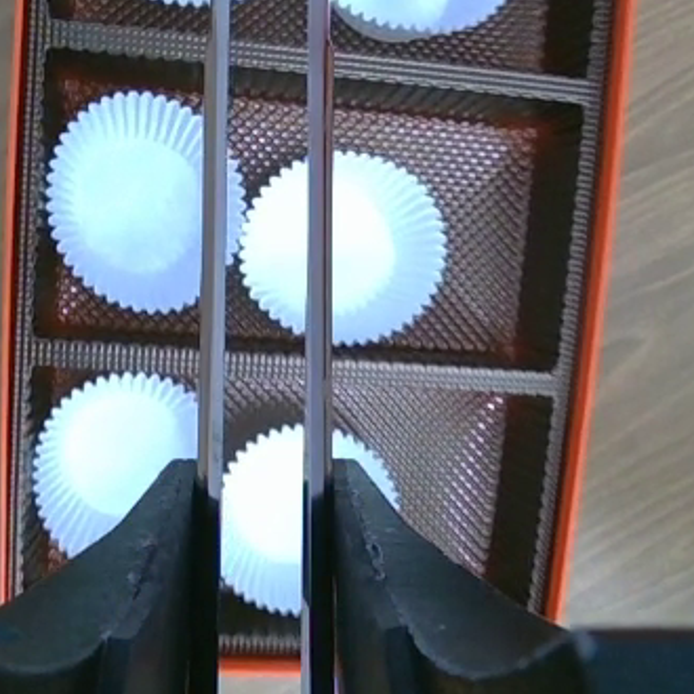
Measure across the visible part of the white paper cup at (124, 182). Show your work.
Physical size: about 7.2 cm
Opposite edges: (122, 305), (126, 93)
Size in pixels = sqrt((126 - 122)^2 + (305 - 93)^2) = 212 px
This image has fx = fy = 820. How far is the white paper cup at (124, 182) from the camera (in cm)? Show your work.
Distance from the camera = focal length * physical size / size in pixels = 820 * 7.2 / 212 = 27.8 cm
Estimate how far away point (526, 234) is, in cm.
32.1
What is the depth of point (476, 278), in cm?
32.5
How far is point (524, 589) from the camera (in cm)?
30.8
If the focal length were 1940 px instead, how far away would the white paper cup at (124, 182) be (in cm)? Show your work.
Distance from the camera = focal length * physical size / size in pixels = 1940 * 7.2 / 212 = 65.9 cm
